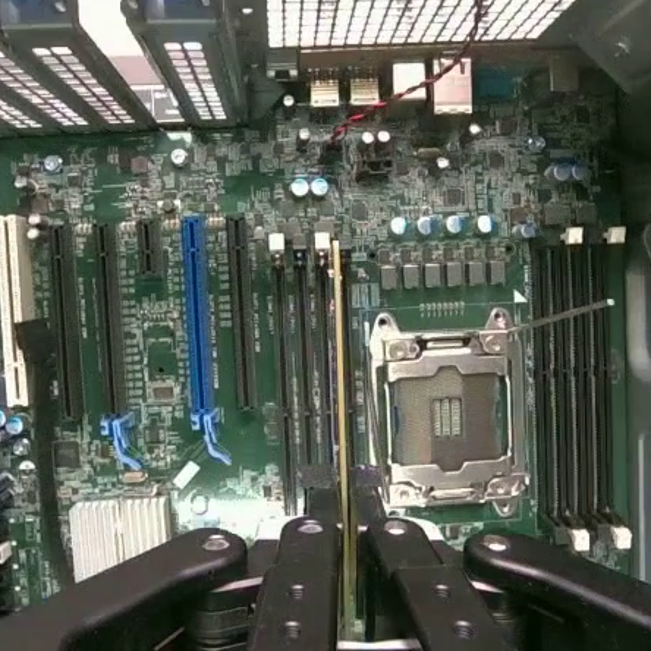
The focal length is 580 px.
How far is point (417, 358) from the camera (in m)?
0.276
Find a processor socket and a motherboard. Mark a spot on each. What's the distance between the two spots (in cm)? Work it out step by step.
Processor socket: pixel (449, 387), depth ≈ 27.8 cm
Motherboard: pixel (169, 263), depth ≈ 27.3 cm
Offset across the image ≈ 14.6 cm
Depth offset = 27.8 - 27.3 = 0.5 cm
Distance = √(offset across the image² + depth offset²) = √(14.6² + 0.5²) = 14.6 cm
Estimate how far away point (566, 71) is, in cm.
25.5
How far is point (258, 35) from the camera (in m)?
0.222
